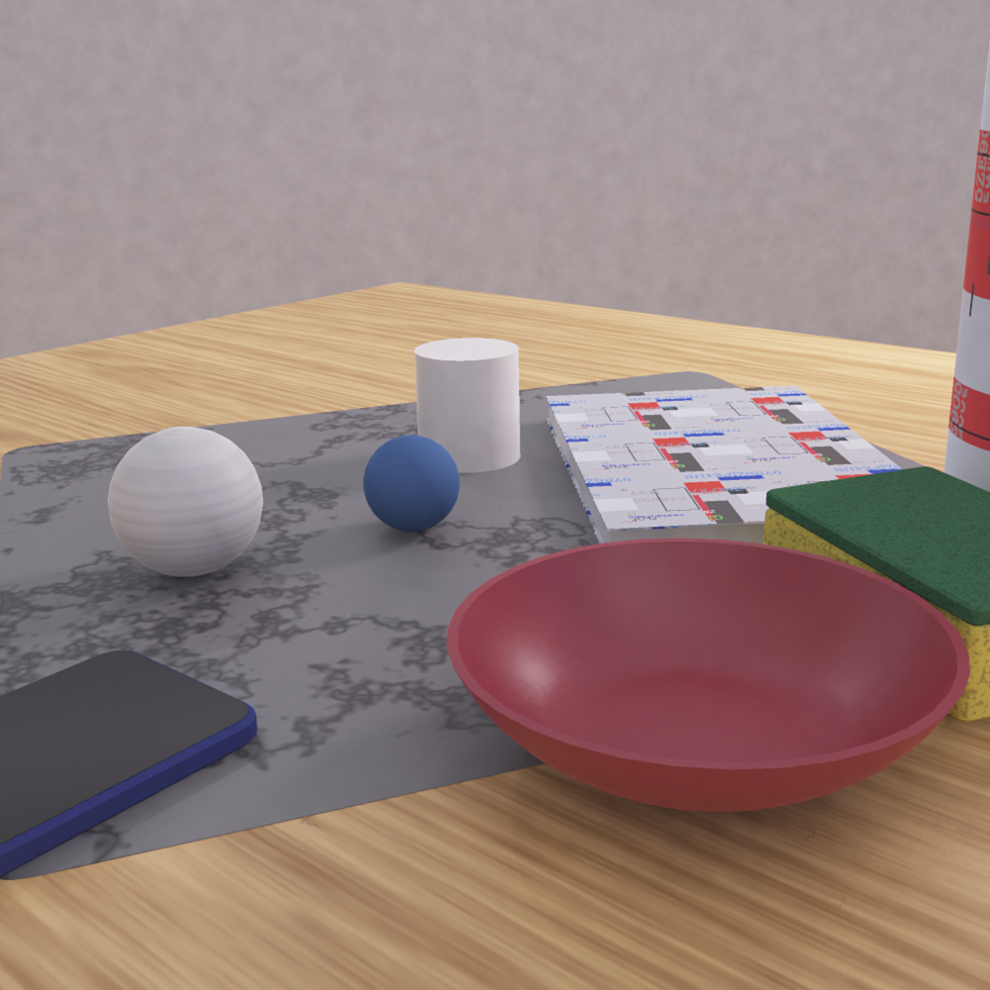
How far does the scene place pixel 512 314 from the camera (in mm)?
945

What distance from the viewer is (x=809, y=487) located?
1.395 feet

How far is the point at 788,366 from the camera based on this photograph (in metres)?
0.757

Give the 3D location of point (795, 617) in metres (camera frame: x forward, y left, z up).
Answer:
(0.370, -0.093, -0.038)

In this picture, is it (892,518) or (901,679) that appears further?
(892,518)

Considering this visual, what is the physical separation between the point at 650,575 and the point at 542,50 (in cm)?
315.2

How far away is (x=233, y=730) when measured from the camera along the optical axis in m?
0.334

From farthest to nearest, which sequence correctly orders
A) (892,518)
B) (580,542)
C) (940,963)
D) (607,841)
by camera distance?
(580,542), (892,518), (607,841), (940,963)

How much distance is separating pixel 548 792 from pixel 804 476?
0.244 meters

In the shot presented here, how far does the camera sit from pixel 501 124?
3323mm

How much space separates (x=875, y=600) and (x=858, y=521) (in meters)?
0.045

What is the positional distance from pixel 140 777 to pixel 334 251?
3.146 metres

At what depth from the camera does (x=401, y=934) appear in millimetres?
264

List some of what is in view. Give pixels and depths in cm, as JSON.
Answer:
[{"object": "ball", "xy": [185, 501], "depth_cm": 42.5}, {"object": "cylinder", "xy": [470, 400], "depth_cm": 55.7}]

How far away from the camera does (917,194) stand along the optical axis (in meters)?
3.630

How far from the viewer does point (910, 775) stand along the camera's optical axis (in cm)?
31.8

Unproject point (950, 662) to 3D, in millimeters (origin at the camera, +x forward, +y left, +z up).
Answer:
(310, -118, -44)

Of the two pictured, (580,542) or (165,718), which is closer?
(165,718)
